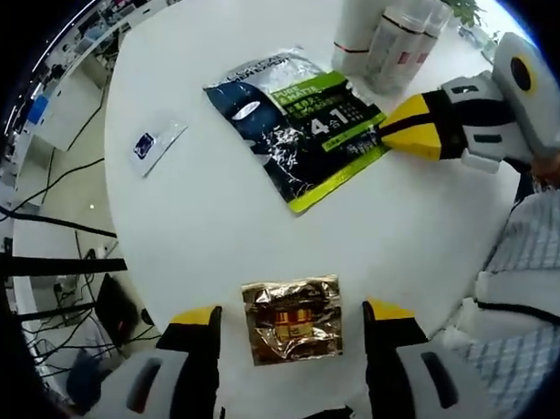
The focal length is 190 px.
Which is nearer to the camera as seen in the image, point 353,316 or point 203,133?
point 353,316

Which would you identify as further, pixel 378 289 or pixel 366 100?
pixel 366 100

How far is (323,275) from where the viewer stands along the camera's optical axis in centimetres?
11.1

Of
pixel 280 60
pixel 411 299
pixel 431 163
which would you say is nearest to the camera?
pixel 411 299

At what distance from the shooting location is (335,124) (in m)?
0.134

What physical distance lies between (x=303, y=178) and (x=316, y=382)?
147 mm

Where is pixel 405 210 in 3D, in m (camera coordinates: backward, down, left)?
(-0.116, 0.000, -0.089)

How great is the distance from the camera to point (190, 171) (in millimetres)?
134

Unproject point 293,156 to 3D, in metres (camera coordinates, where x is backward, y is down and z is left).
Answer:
(-0.130, -0.037, -0.009)

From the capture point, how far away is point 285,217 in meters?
0.122

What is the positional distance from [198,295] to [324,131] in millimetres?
148

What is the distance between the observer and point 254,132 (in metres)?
0.135

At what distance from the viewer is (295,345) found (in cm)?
10.2

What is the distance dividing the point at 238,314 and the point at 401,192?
0.141m

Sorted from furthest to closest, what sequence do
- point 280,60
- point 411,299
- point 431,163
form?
point 280,60
point 431,163
point 411,299

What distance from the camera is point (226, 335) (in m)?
0.105

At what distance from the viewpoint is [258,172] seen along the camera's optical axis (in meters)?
0.131

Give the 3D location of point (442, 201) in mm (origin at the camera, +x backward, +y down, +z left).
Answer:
(-116, -8, -132)

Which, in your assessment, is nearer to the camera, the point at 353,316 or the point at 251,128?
the point at 353,316

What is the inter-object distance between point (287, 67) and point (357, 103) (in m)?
0.075

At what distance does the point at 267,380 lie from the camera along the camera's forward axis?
0.315 ft

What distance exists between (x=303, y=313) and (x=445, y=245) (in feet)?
0.404
